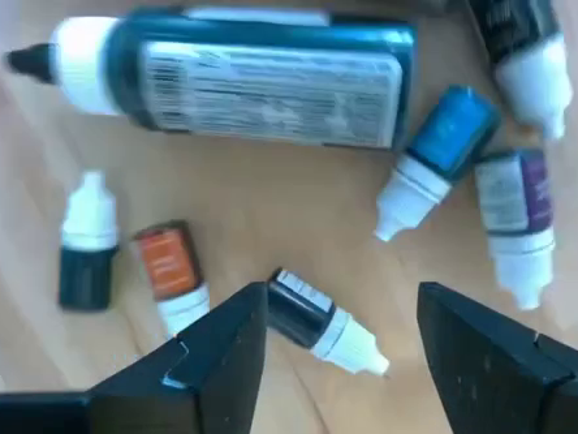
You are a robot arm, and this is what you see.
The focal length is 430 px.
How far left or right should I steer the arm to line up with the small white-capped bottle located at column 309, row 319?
1.2 cm left.
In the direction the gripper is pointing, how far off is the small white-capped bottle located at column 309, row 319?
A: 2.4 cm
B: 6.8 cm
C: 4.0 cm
A
